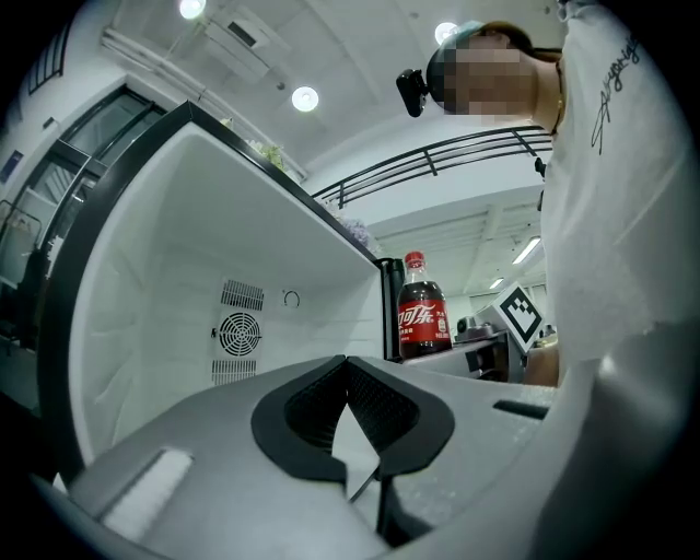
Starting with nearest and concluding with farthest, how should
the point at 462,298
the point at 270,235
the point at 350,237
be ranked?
the point at 270,235
the point at 350,237
the point at 462,298

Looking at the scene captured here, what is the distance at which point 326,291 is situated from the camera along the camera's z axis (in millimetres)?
422

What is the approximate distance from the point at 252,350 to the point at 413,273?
0.329 meters

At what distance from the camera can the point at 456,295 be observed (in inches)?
210.97

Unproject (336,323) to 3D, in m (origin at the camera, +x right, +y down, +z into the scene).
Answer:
(-0.030, 0.107, 0.377)

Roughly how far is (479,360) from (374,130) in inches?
158.11

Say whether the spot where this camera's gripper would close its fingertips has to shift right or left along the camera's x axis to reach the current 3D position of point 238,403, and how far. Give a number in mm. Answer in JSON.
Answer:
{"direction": "left", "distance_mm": 49}

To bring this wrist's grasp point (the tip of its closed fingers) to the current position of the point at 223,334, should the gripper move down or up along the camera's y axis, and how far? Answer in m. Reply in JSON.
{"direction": "down", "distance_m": 0.048}

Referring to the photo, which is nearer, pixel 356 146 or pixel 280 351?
pixel 280 351

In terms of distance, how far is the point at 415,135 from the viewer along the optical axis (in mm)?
2232

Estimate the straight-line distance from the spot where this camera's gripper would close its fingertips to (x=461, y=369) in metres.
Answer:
0.119

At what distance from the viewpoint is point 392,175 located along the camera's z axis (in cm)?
226.9

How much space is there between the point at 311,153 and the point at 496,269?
17.547ft

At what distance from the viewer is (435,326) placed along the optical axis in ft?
0.563

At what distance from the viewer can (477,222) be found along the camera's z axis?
2.136 meters

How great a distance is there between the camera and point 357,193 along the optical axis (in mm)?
2631

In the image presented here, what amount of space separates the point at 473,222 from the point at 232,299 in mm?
3007

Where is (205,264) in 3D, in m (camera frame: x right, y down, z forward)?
(-0.258, -0.024, 0.241)

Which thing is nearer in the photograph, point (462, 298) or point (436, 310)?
point (436, 310)

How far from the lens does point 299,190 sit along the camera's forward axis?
7.07 inches

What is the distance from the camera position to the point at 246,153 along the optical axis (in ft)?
0.401

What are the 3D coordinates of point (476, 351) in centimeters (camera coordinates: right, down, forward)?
(13.6, 8.0, 14.3)

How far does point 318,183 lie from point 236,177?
12.183 ft

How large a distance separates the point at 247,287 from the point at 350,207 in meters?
2.565

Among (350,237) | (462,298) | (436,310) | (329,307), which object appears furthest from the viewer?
(462,298)

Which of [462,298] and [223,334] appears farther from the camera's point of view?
[462,298]

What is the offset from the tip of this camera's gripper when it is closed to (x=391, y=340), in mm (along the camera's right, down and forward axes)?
(77, 75, 209)
